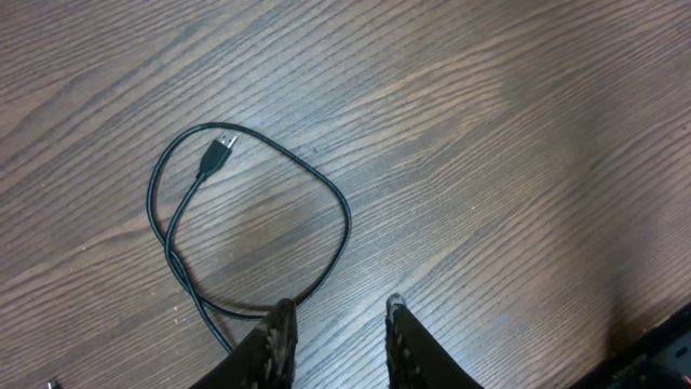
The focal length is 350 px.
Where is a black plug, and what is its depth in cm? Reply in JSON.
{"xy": [219, 150], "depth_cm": 29.4}
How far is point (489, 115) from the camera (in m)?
0.342
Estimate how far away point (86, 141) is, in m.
0.284
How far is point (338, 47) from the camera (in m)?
0.314
